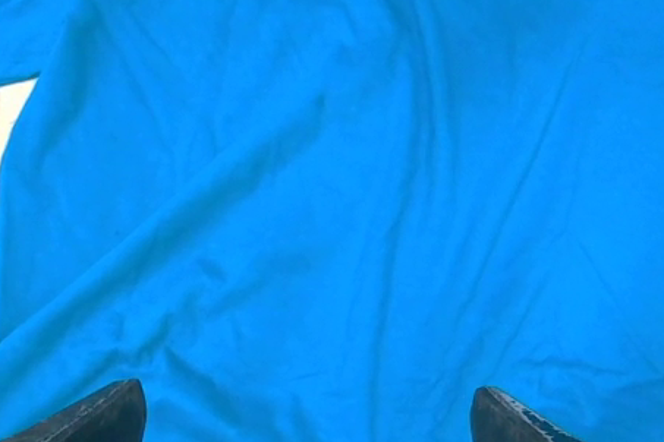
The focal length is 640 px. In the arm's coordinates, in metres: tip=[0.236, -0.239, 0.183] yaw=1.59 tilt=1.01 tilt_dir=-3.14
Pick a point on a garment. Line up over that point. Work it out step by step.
Garment: pixel (374, 173)
Going straight down, the gripper lands at: (312, 402)
Gap right in the image ≈ 0.032 m
Gap up in the image ≈ 0.118 m
Image right, in the arm's axes = (cos(yaw), sin(yaw)) = (cos(1.59), sin(1.59)) = (-0.019, 1.000)
Image up, in the arm's axes = (-sin(yaw), cos(yaw)) = (-1.000, -0.019)
Move = gap right · image right + gap up · image up = 0.032 · (-0.019, 1.000) + 0.118 · (-1.000, -0.019) = (-0.119, 0.030) m
Goal = tip + move = (0.236, -0.239) + (-0.119, 0.030) = (0.117, -0.209) m
Length of the move = √((-0.119)² + 0.030²) = 0.123 m
Already lined up (within 0.02 m)? 0.123 ≥ 0.02, so no
